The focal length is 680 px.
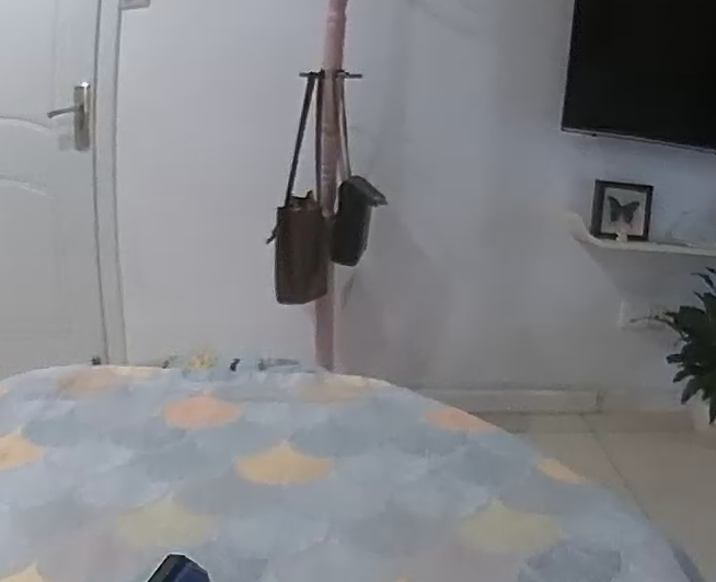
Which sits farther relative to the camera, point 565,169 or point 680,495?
point 565,169

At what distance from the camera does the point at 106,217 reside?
1.976 meters

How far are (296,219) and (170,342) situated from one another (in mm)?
733

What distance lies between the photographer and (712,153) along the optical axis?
1867mm

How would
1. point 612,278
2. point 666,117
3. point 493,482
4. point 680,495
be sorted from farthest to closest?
point 612,278 → point 666,117 → point 680,495 → point 493,482

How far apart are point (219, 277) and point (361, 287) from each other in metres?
0.431

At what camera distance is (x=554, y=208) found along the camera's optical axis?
1942 mm

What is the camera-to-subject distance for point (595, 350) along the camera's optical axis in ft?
6.752

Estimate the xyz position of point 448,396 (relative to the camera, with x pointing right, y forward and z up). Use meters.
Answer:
(0.282, 2.095, -0.331)

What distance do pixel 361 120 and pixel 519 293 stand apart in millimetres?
702

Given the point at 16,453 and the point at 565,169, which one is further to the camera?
the point at 565,169

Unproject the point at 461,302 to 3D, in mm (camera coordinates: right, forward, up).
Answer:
(311, 2026, -34)

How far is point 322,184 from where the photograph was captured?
1665mm

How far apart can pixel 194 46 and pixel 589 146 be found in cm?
118.5

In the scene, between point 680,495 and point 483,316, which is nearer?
point 680,495

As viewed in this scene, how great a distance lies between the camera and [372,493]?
399 millimetres

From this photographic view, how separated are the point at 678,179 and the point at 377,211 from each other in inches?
36.60

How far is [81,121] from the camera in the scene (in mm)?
1899

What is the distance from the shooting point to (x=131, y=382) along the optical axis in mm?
520

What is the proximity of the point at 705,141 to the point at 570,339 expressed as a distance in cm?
75.9

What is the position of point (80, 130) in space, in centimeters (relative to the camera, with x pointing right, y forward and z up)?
(-85.6, 190.6, 50.1)

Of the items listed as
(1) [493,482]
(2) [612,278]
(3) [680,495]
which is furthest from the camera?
(2) [612,278]

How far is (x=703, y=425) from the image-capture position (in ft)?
6.151
